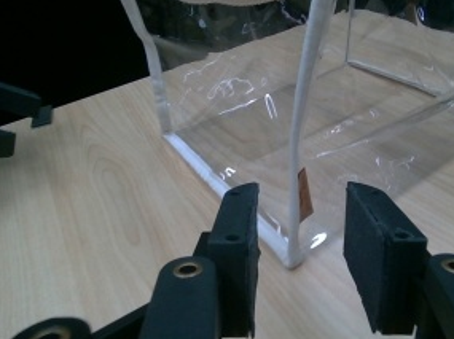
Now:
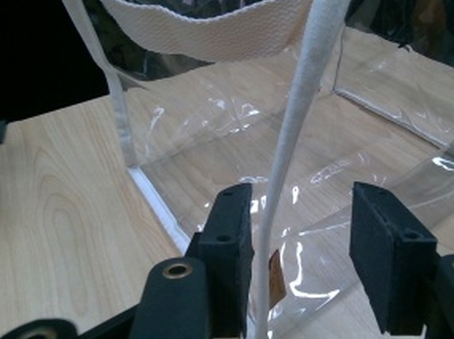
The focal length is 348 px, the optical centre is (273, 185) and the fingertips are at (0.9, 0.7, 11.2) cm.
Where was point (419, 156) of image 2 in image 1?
[428, 109]
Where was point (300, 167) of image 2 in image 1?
[317, 125]
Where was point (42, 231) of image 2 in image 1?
[94, 186]
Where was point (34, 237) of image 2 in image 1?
[88, 191]
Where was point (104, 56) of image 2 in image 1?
[144, 26]
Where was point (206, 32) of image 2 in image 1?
out of view
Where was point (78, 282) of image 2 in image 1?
[130, 221]
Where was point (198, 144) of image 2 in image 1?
[225, 111]
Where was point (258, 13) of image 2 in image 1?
out of view
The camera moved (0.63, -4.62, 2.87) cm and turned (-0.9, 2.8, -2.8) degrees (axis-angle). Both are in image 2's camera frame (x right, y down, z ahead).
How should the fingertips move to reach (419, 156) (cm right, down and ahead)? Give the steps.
In image 1: (428, 109)
Lens distortion: small
Corrected for the turn = (428, 109) rotated by (0.9, -2.8, 2.8) degrees = (412, 112)
Shift in y = 112 − 156 = -44 px
Pixels from centre = 112 − 185 = -73 px
Depth = (focal length × move down − pixels from centre × move ahead) ÷ shift = (348 × (-4.62) − (-73) × 2.87) ÷ (-44) = (-1607.76 − (-209.51)) ÷ (-44) = -1398.25 ÷ (-44) = 31.8 cm
Right of the camera ≈ 13.5 cm
Down from the camera ≈ -2.7 cm
Offset = (right, down, depth) − fingertips = (13.5, -2.7, 31.8) − (0.9, 0.7, 11.2) = (12.6, -3.4, 20.6) cm
Between the fingers? no
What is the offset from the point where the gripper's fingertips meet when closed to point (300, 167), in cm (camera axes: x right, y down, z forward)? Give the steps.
In image 1: (317, 125)
Lens distortion: small
Corrected for the turn = (317, 125) rotated by (0.9, -2.8, 2.8) degrees = (303, 121)
Shift in y = 121 − 167 = -46 px
Pixels from centre = 121 − 185 = -64 px
Depth = (focal length × move down − pixels from centre × move ahead) ÷ shift = (348 × (-4.62) − (-64) × 2.87) ÷ (-46) = (-1607.76 − (-183.68)) ÷ (-46) = -1424.08 ÷ (-46) = 31.0 cm
Right of the camera = (x − centre x) × depth ÷ focal length = (300 − 273) × 31.0 ÷ 348 = 2.4 cm
Down from the camera = (y − centre y) × depth ÷ focal length = (167 − 185) × 31.0 ÷ 348 = -1.6 cm
Offset = (right, down, depth) − fingertips = (2.4, -1.6, 31.0) − (0.9, 0.7, 11.2) = (1.5, -2.3, 19.8) cm
Between the fingers? no
